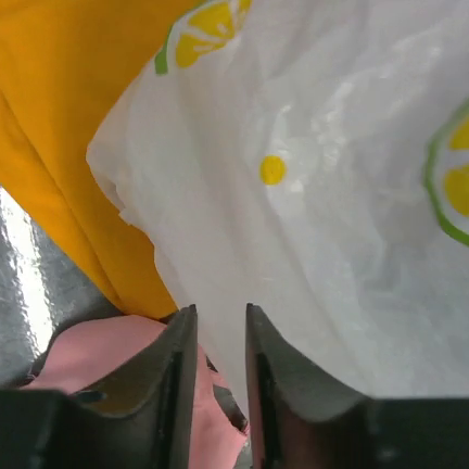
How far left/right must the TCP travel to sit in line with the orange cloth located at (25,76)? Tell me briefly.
11.7 cm to the left or so.

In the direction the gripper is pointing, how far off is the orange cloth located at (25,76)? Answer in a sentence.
The orange cloth located at (25,76) is 16.4 cm ahead.

